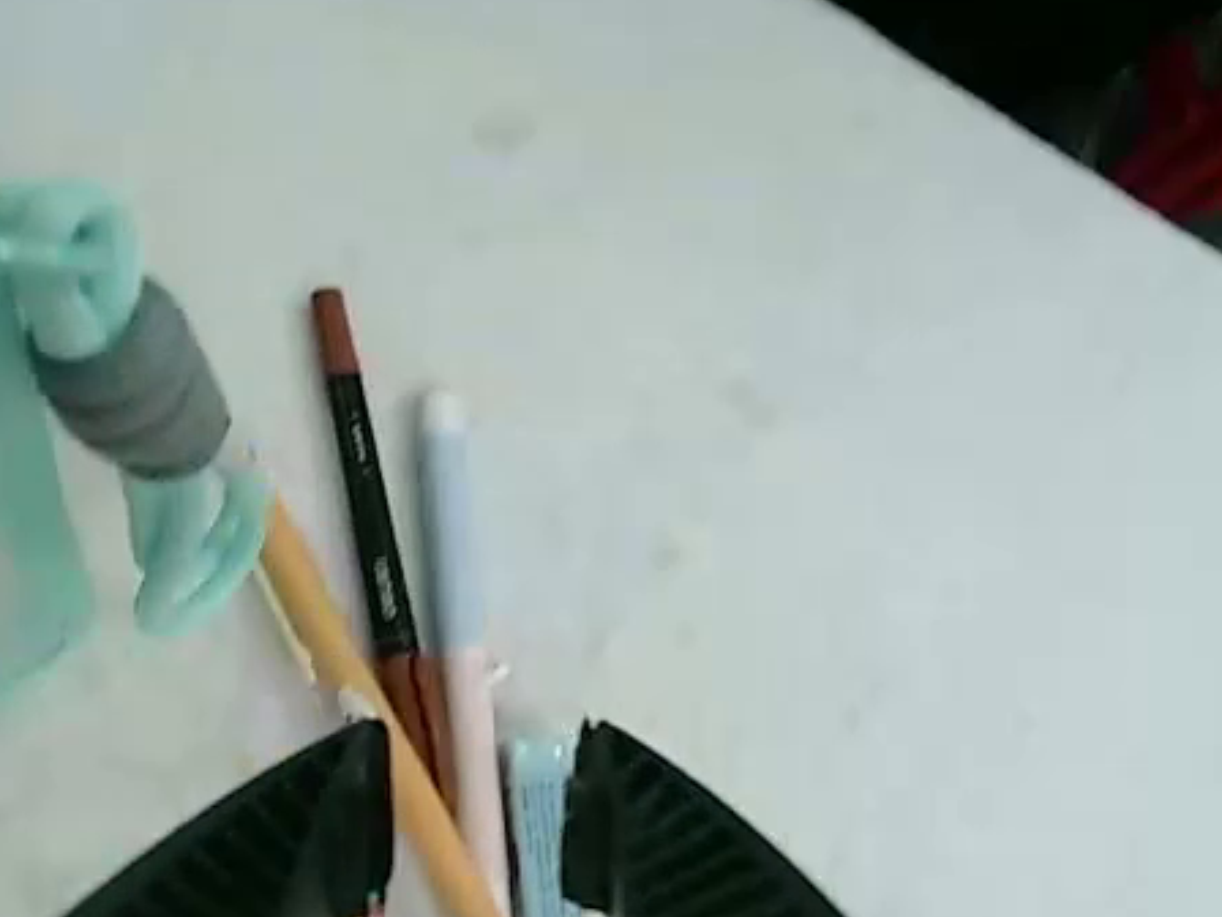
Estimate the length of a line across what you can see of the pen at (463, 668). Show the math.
Physical size ≈ 13.0 cm
Edge pixels: (437, 391), (484, 877)
Size in the image = √((484 - 437)² + (877 - 391)²) = 488 px
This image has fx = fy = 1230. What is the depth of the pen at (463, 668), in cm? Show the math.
Distance from the camera = focal length × physical size / size in the image = 1230 × 13.0 / 488 = 32.8 cm
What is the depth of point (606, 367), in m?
0.35
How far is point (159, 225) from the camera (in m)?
0.34
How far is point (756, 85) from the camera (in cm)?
39.2
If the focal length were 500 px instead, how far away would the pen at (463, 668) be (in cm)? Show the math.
Distance from the camera = focal length × physical size / size in the image = 500 × 13.0 / 488 = 13.3 cm
